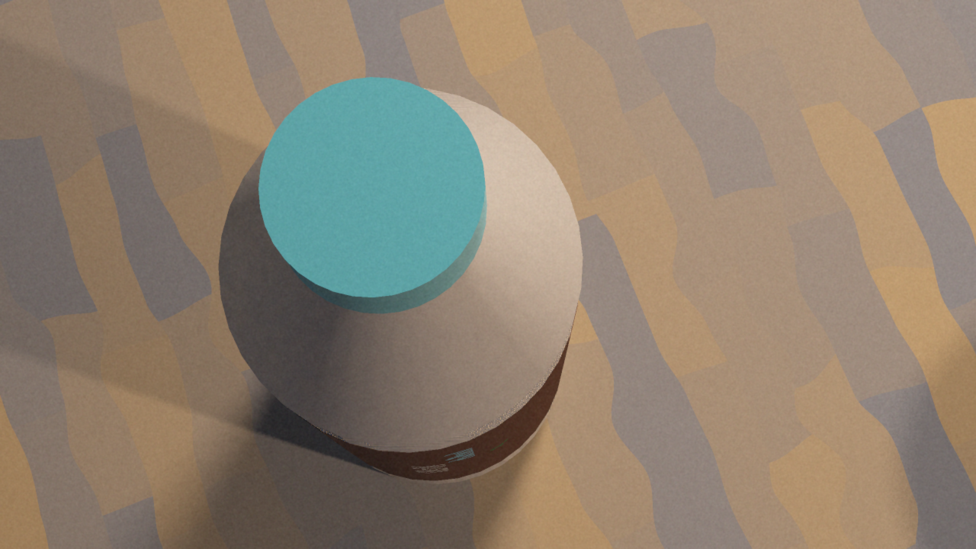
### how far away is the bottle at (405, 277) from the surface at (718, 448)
Looks like 7.0 inches.

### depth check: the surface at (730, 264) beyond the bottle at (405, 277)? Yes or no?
yes

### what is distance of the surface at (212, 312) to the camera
14.4 inches from the camera.

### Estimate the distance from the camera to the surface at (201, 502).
Close to 14.1 inches.

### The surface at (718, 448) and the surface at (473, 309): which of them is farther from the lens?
The surface at (718, 448) is deeper.

